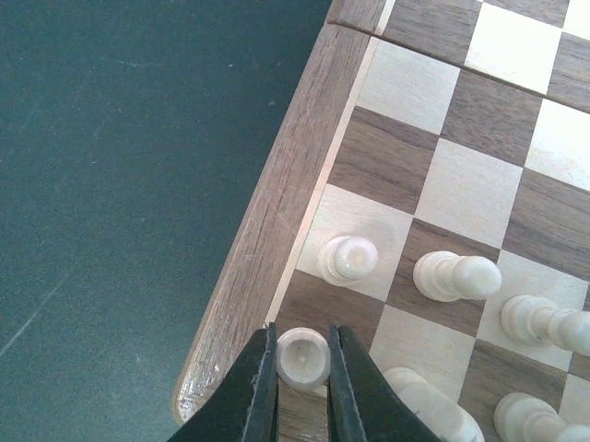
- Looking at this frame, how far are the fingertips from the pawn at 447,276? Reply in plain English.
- Estimated at 0.044 metres.
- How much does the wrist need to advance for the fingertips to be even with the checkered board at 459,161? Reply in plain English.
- 0.048 metres in the pointing direction.
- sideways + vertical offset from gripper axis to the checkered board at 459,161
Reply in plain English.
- 0.053 metres to the right and 0.037 metres up should do it.
